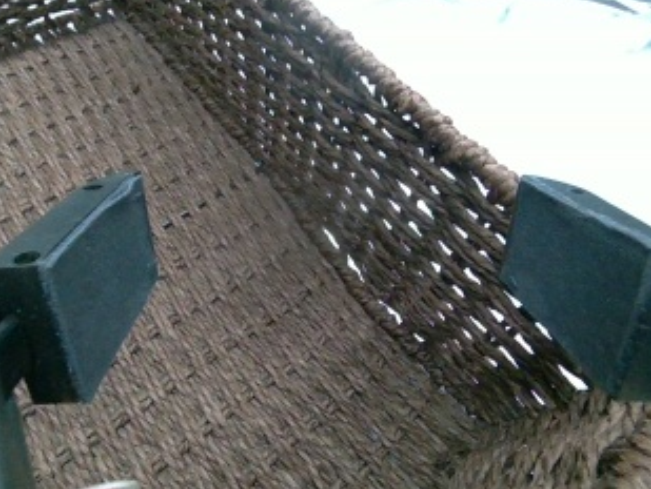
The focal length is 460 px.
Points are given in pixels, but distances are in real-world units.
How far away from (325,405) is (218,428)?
0.049 m

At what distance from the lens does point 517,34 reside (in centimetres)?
40.6

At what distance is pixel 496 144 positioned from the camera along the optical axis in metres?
0.326

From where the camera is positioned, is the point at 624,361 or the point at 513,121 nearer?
the point at 624,361

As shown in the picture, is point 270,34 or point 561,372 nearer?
point 561,372

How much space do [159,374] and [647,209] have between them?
0.323m

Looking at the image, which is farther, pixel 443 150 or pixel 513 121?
pixel 513 121

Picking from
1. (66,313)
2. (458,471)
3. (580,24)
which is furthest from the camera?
(580,24)

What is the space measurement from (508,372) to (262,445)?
107 millimetres

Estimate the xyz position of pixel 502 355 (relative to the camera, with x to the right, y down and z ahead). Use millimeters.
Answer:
(68, 43, 179)

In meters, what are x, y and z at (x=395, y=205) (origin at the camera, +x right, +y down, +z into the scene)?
(0.028, -0.016, 0.189)

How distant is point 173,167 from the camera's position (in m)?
0.267

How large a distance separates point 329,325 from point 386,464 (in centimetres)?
6.8

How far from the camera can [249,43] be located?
0.709ft

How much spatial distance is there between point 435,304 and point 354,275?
0.053m

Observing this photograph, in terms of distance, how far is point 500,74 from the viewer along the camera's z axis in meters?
0.371

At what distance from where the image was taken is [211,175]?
267 mm

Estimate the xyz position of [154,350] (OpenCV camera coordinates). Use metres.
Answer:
(-0.080, 0.050, 0.209)

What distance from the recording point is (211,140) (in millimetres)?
282

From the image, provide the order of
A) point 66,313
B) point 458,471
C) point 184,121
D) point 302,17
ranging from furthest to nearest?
point 184,121
point 458,471
point 302,17
point 66,313

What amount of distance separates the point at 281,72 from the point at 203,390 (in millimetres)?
148

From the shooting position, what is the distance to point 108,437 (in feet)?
0.614

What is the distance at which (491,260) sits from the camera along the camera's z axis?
159 millimetres
